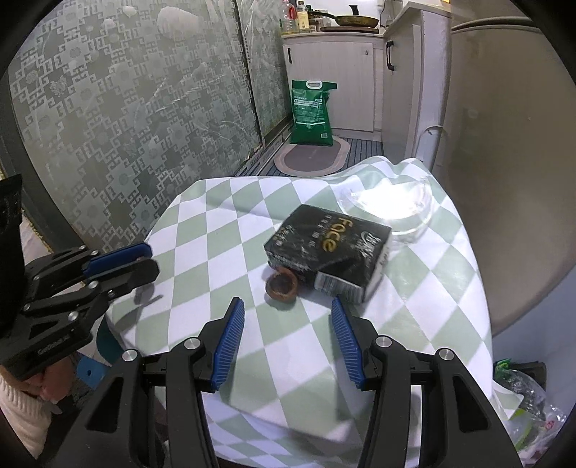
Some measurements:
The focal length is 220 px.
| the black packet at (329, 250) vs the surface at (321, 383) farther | the black packet at (329, 250) |
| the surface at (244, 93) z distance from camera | 77.8 centimeters |
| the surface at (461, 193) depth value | 29.1 centimeters |
